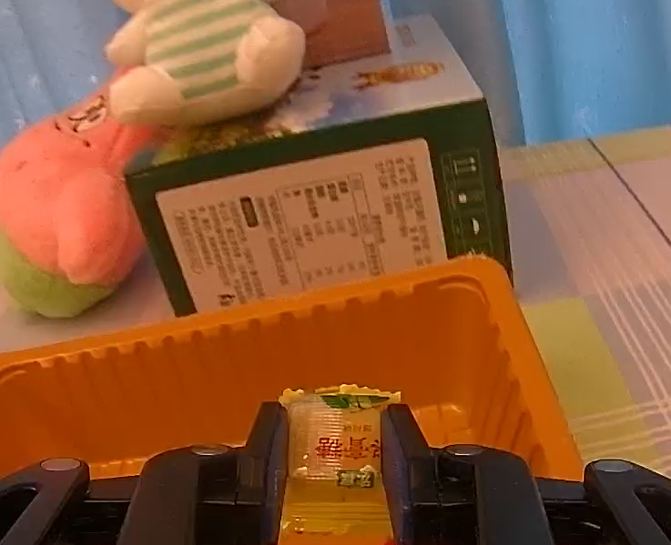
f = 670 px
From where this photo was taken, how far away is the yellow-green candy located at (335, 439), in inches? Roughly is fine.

5 inches.

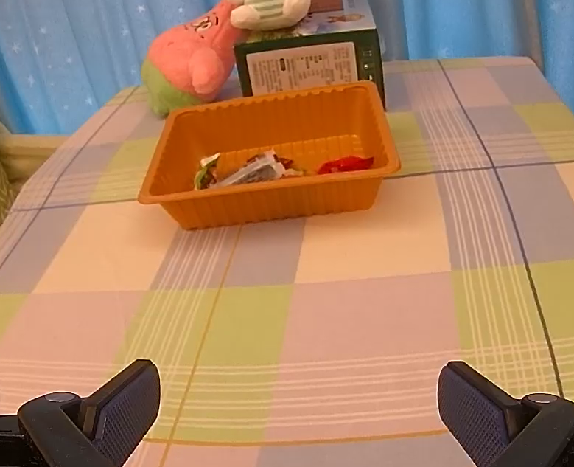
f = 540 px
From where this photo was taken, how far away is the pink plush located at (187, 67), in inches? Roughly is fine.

32 inches.

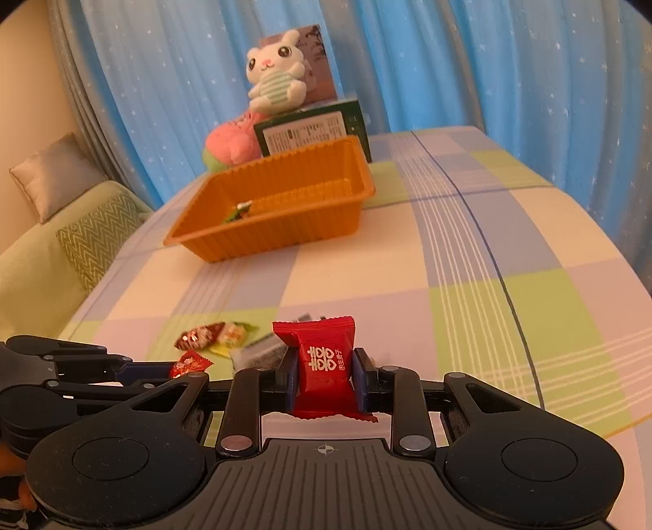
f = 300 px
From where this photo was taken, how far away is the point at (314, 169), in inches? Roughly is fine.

19 inches.

